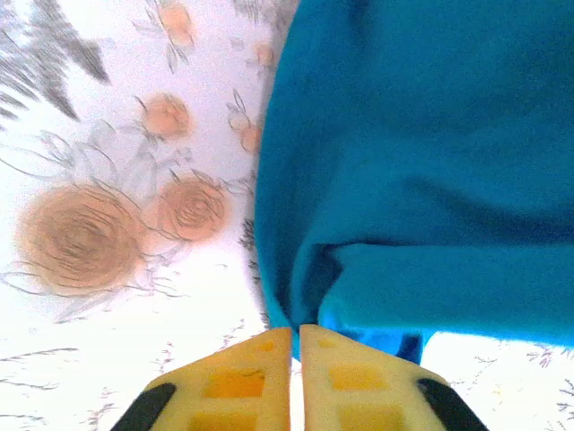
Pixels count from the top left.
How far back from the lens is the spot at pixel 64,224 in cm?
Answer: 13 cm.
How far back from the lens is the spot at pixel 91,182 in cm?
Answer: 13 cm.
How far back from the lens is the spot at pixel 233,227 in cm?
Answer: 16 cm.
How far back from the lens is the spot at pixel 113,193 in cm?
Answer: 13 cm.
How far back from the lens is the spot at pixel 475,136 in cm?
Answer: 18 cm.
How far back from the lens is the spot at pixel 436,336 in cm?
Answer: 20 cm.
So how far away from us is the spot at pixel 239,39 in this picture in cm?
Answer: 16 cm.
